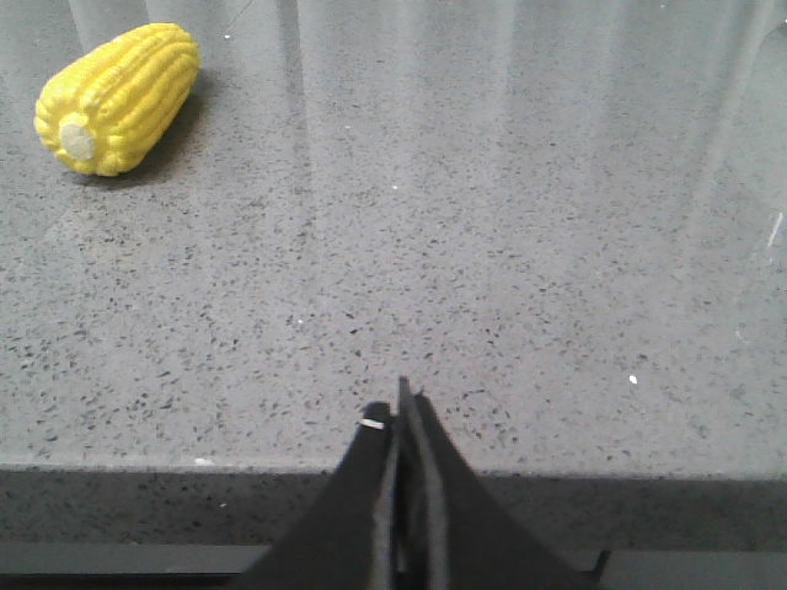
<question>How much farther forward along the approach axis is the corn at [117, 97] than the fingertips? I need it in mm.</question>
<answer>~192mm.</answer>
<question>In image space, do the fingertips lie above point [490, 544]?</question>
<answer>Yes.</answer>
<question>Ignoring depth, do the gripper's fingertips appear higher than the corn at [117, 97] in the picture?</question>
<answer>No.</answer>
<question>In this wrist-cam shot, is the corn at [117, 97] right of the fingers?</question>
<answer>No.</answer>
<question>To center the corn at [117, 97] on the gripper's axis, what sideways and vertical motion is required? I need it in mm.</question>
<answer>Left by 129mm / up by 51mm.</answer>
